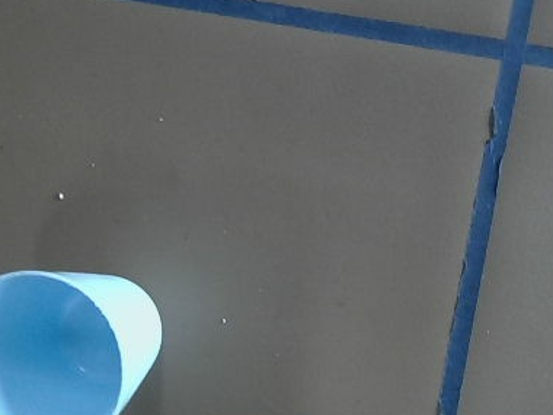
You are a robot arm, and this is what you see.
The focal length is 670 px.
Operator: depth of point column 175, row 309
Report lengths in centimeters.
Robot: It's 35.2 centimeters away.
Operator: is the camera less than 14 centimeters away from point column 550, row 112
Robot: nope
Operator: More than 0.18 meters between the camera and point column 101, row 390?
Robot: yep
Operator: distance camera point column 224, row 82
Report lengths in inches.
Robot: Approximately 13.7 inches.
